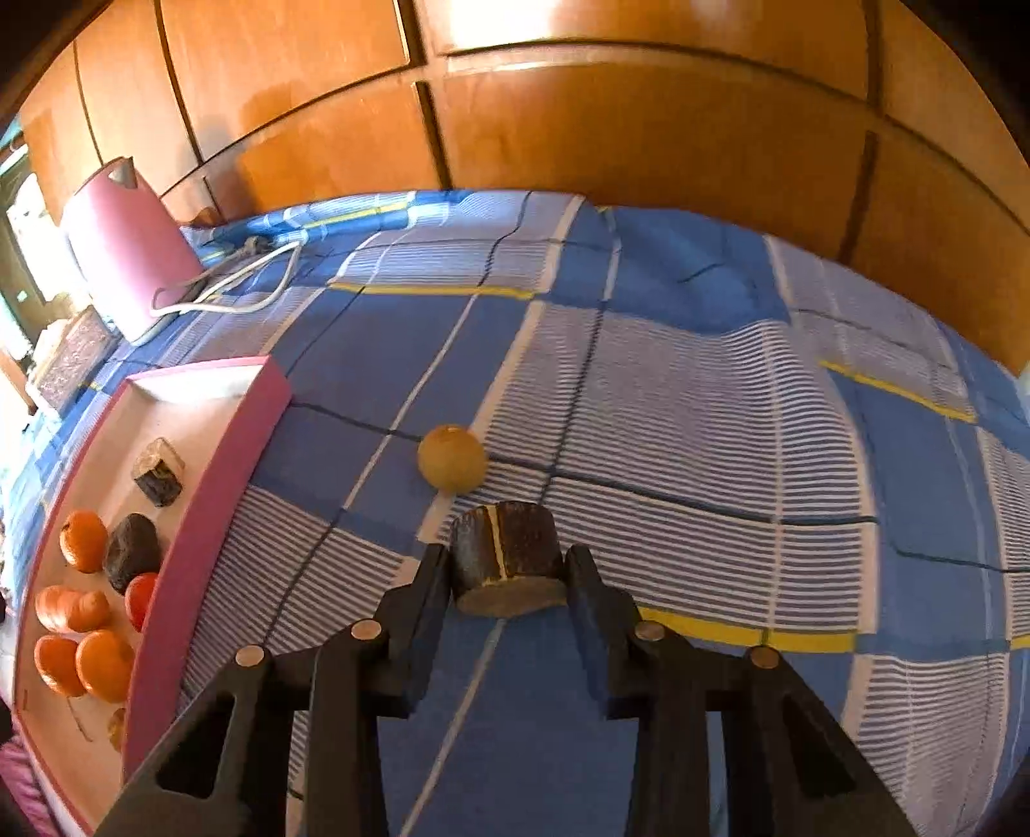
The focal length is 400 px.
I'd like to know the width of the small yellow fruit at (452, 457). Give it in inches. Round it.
1 in

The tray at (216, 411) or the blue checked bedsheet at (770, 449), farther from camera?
the tray

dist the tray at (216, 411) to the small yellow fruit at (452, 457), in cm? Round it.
17 cm

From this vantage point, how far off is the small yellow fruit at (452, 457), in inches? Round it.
6 in

